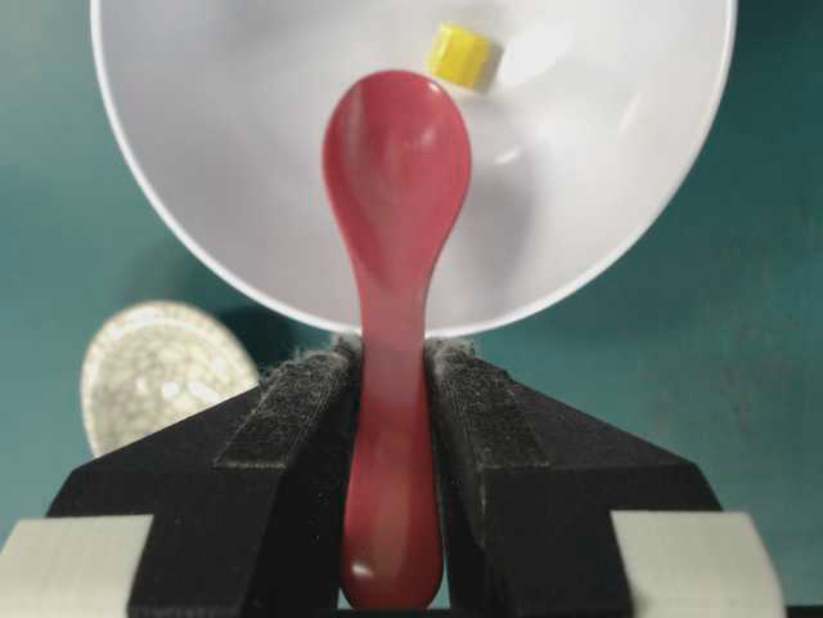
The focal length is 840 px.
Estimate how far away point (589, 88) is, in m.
0.238
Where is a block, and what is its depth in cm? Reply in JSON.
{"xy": [461, 58], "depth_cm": 24.2}
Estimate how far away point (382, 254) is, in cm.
16.9
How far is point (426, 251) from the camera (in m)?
0.169
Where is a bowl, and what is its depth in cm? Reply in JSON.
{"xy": [619, 179], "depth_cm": 22.0}
